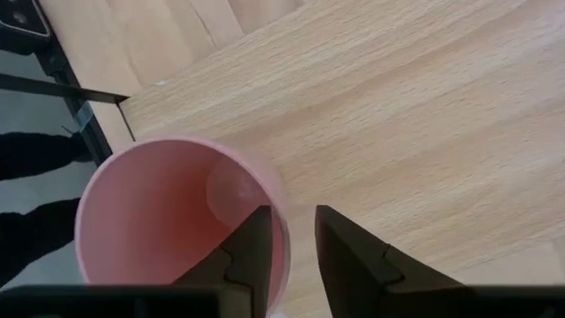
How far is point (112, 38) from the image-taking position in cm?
26.6

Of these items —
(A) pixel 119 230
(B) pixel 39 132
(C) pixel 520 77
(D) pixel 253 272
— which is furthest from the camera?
(B) pixel 39 132

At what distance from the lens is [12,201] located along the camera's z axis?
0.29m

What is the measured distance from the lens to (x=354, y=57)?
7.91 inches

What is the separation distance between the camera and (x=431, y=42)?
7.68 inches

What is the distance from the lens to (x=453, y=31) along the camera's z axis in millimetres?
193

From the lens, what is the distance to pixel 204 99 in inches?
8.45

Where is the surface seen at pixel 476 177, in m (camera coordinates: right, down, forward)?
(0.120, 0.011, 0.201)

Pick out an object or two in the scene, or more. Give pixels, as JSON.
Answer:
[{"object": "small pink cup", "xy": [152, 220]}]

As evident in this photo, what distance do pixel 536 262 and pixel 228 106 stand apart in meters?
0.22

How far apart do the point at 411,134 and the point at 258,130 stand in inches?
3.80

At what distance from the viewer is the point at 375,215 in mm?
210

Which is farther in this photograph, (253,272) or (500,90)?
(500,90)

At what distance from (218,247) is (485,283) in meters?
0.21

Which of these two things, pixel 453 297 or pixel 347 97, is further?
pixel 347 97

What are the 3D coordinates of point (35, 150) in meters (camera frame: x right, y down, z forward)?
(-0.231, -0.008, 0.285)

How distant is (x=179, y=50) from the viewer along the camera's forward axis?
0.26m

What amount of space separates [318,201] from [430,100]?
0.308ft
